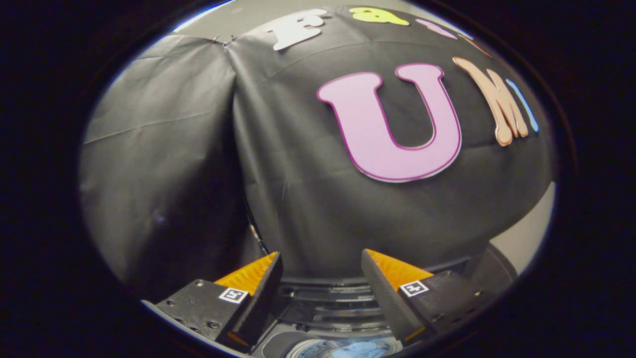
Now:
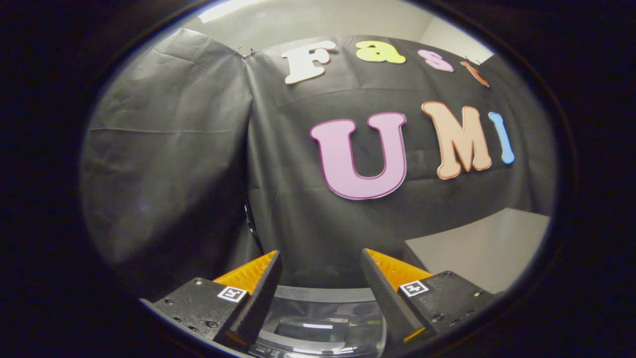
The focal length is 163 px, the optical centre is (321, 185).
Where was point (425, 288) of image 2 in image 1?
on the gripper
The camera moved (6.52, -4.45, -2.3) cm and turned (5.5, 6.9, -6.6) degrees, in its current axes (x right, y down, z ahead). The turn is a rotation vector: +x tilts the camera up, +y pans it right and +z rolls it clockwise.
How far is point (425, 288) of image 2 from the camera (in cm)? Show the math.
Match in image 1: it moves with the camera, so can't triangulate
Estimated depth ≈ 5.9 cm
